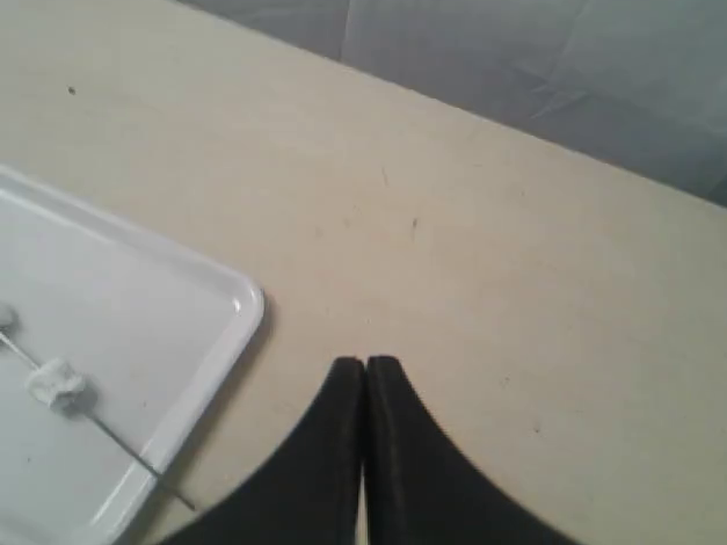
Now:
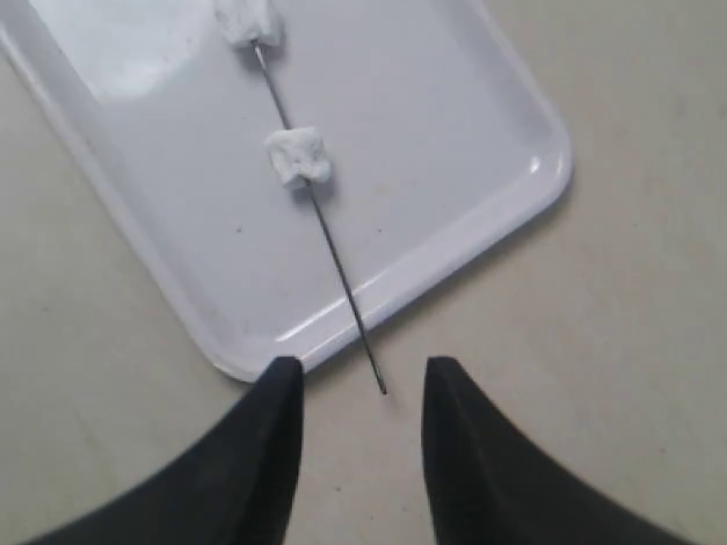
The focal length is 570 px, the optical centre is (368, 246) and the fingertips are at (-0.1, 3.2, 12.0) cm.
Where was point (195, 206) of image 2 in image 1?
out of view
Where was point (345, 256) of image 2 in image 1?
[124, 433]
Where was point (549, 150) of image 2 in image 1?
[241, 291]
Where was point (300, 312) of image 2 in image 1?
[102, 491]
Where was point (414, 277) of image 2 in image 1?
[183, 418]
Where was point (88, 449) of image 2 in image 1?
out of view
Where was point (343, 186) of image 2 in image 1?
[102, 387]
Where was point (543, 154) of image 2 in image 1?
[239, 296]
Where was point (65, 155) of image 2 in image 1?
out of view
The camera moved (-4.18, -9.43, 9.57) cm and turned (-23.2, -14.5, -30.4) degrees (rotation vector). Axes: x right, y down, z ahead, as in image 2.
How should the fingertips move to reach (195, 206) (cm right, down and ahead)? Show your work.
Match in image 1: out of view, so can't triangulate
Depth ≈ 24.4 cm
Right of the camera = (x − centre x) × depth / focal length = (195 − 368) × 24.4 / 570 = -7.4 cm
Down from the camera = (y − centre y) × depth / focal length = (206 − 246) × 24.4 / 570 = -1.7 cm
From the fingertips = (right, down, depth) − fingertips = (-7.4, -1.7, 24.4) − (-0.1, 3.2, 12.0) = (-7.3, -4.9, 12.4) cm
Would the fingertips close on that exact spot? no
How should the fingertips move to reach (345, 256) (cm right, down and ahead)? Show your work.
Match in image 1: (124, 433)
Lens distortion: small
With the camera's turn undone = (124, 433) rotated by (23.2, 14.5, 30.4) degrees = (281, 100)
Shift in y = 100 − 256 = -156 px
Pixels from centre = 100 − 246 = -146 px
Depth = (focal length × move down − pixels from centre × move ahead) / shift = (570 × (-9.43) − (-146) × 9.57) / (-156) = (-5375.1 − (-1397.22)) / (-156) = -3977.88 / (-156) = 25.5 cm
Right of the camera = (x − centre x) × depth / focal length = (345 − 368) × 25.5 / 570 = -1.0 cm
Down from the camera = (y − centre y) × depth / focal length = (256 − 246) × 25.5 / 570 = 0.4 cm
From the fingertips = (right, down, depth) − fingertips = (-1.0, 0.4, 25.5) − (-0.1, 3.2, 12.0) = (-0.9, -2.8, 13.5) cm
Would the fingertips close on that exact spot? no
